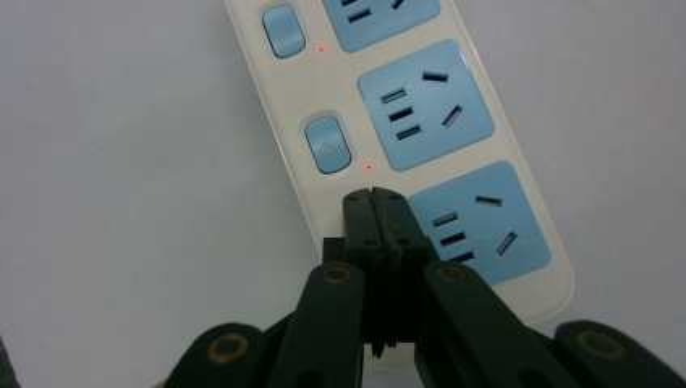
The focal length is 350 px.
How wide is the blue switch, for grasping purposes? No need to be exact.
Answer:
0.01 meters
I need the length of the blue switch. No need to be exact.
Answer:
0.02 meters
camera to the power strip distance pls
(A) 0.03 meters
(B) 0.05 meters
(C) 0.11 meters
Answer:
(C)
dist the power strip at (421, 122) to the blue switch at (327, 144)? No need to be exact.
Answer:
0.03 meters
